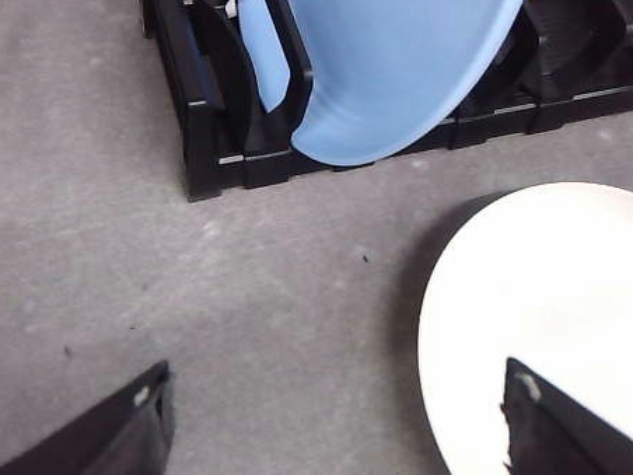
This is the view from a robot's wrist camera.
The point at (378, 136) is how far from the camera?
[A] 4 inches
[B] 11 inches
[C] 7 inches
[B] 11 inches

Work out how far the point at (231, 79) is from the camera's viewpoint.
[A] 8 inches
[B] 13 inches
[B] 13 inches

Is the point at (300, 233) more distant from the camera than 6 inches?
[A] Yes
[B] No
[A] Yes

